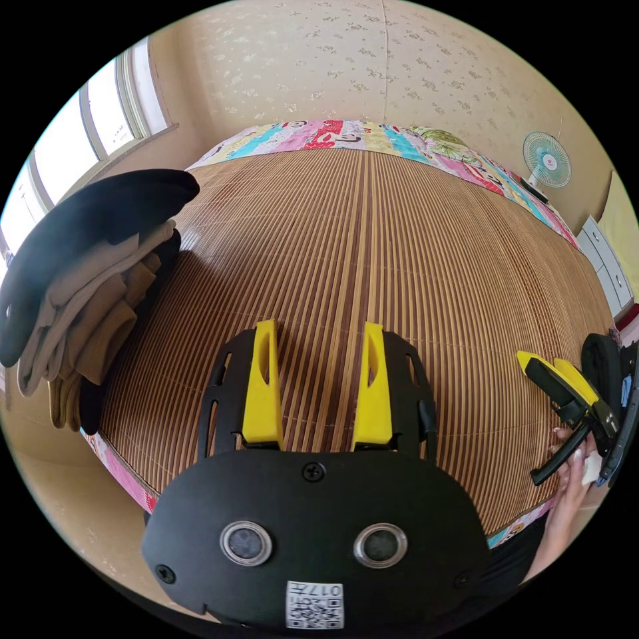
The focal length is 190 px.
If I drew a straight line from the point at (310, 260) to the point at (271, 199), how long would it be? Measure in millimetres. Roughly is fine. About 172 millimetres.
Identify the one closer to the camera: the point at (283, 308) or the point at (281, 200). The point at (283, 308).
Depth of the point at (171, 227) from the viewer? Measure in millimetres. Roughly is fine. About 175 millimetres.
Estimate the extra distance from the camera to the point at (357, 192) compared with the point at (310, 260). Measure in millimetres. Roughly is fine. About 69 millimetres.
Find the real distance, not the image one, between the point at (171, 227) and the point at (357, 192). Measure in millimetres. Roughly is fine. About 289 millimetres.
How far does the point at (271, 199) lie from the point of view of this shot? Measure in millimetres. Roughly is fine. About 268 millimetres.
What's the depth to the point at (487, 287)? Measure in millimetres. Roughly is fine. About 187 millimetres.
